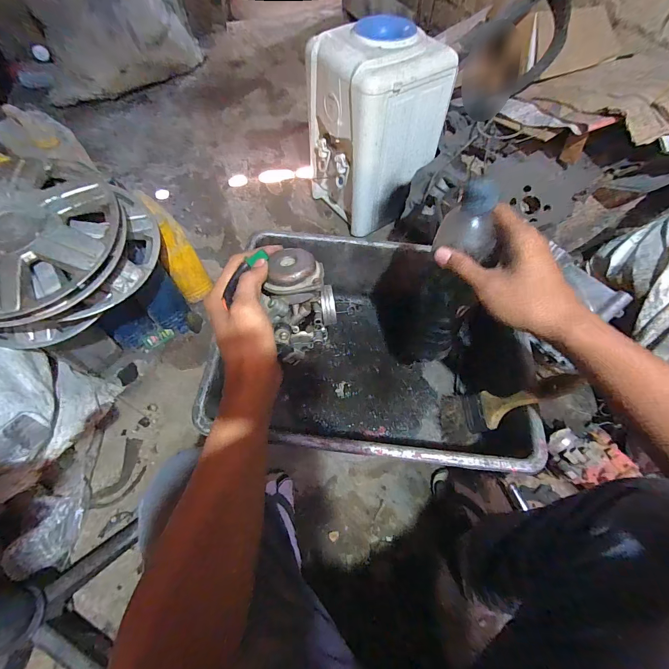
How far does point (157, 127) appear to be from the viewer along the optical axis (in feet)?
4.79

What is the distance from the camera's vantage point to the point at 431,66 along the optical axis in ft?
2.67

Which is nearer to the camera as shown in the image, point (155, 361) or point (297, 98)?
point (155, 361)

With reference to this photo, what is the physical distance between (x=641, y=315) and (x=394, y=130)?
754mm

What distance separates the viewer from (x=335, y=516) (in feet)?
2.42

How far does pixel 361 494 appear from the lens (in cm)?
76.5

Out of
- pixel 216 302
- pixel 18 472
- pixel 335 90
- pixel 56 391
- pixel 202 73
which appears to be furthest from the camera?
pixel 202 73

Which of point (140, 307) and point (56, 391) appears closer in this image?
point (56, 391)

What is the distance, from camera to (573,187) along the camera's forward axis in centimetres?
93.1

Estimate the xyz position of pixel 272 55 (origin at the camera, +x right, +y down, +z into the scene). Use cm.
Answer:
(-31.8, -142.7, 173.7)

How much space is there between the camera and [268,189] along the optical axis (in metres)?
1.27

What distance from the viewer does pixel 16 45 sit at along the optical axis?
5.102ft

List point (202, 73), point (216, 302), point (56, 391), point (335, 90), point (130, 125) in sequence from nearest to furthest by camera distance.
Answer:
point (216, 302) → point (56, 391) → point (335, 90) → point (130, 125) → point (202, 73)

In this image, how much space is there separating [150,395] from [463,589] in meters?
0.83

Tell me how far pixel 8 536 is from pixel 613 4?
2152 mm

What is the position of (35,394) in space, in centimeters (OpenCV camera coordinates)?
(-62.4, 12.6, 69.9)

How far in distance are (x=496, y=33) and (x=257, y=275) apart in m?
1.15

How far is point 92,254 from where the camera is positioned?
60.6cm

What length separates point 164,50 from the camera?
5.013ft

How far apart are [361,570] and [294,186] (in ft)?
4.03

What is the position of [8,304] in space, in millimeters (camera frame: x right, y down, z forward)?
(-539, -49, 556)

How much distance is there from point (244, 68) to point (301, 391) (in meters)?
1.86
